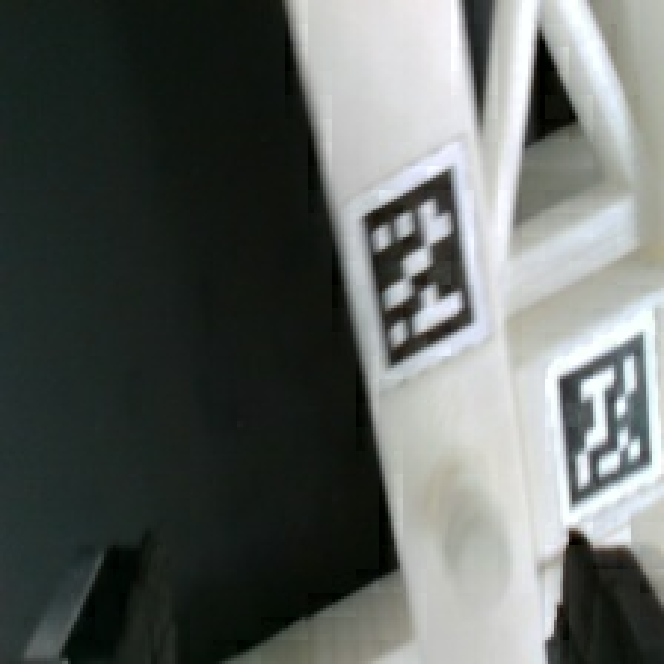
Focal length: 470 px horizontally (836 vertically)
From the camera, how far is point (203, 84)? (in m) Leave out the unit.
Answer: 0.183
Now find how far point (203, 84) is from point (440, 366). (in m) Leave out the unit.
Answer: 0.126
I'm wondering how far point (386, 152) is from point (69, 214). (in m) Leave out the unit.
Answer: 0.153
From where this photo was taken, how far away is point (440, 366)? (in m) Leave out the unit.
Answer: 0.100
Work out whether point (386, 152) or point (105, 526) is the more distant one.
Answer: point (105, 526)
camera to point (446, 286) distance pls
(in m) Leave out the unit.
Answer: 0.097
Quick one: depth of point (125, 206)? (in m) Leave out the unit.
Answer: 0.190
